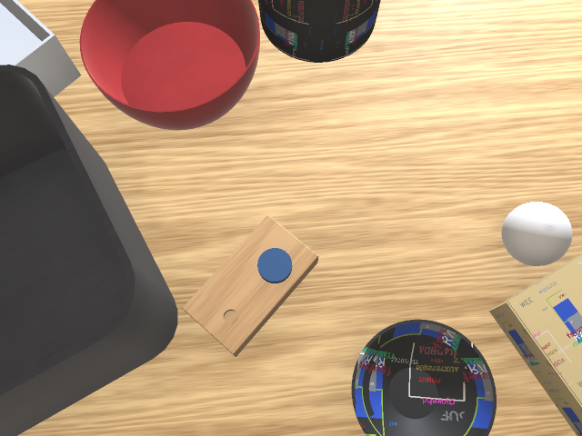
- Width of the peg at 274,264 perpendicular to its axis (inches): 0.9 in
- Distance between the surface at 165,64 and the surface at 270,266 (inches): 8.0 in
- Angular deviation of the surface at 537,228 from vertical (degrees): 68 degrees
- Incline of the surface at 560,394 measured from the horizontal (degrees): 90 degrees
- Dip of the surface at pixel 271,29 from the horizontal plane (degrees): 88 degrees
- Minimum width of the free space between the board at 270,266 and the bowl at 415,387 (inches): 2.5 in
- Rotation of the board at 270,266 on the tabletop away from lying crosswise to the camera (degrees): 49 degrees
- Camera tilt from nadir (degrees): 19 degrees
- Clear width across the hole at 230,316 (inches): 0.4 in
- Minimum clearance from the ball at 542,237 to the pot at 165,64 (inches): 8.4 in
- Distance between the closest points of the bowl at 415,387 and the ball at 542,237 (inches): 2.9 in
